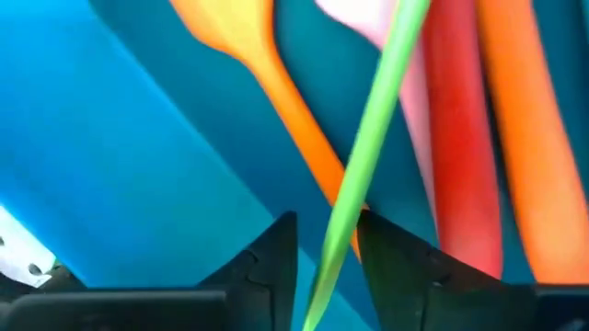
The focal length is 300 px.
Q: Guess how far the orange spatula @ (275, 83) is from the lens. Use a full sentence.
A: The depth of the orange spatula @ (275, 83) is 11.0 cm.
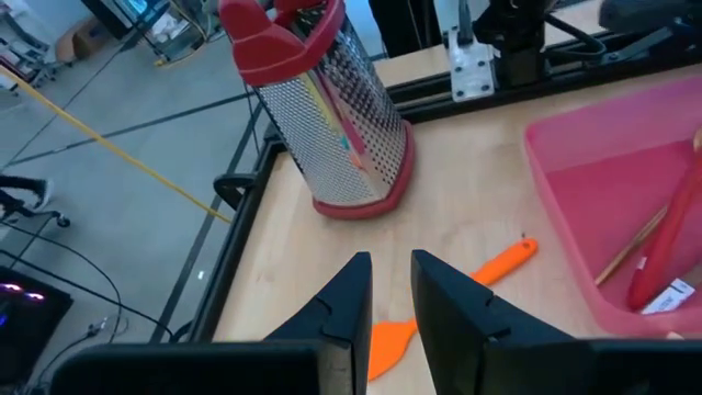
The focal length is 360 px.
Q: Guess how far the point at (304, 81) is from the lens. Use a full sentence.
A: The depth of the point at (304, 81) is 29.4 cm.
